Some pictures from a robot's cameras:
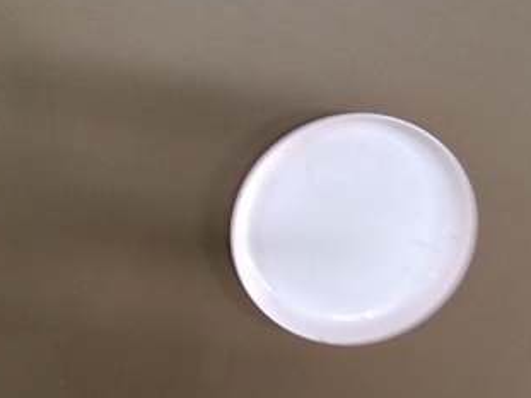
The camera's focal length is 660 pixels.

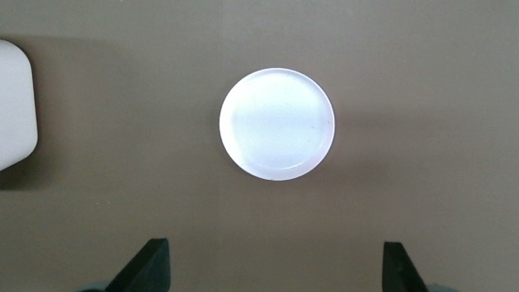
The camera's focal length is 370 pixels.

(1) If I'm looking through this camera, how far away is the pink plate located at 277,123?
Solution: 60.3 cm
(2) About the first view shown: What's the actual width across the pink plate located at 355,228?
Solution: 18.7 cm
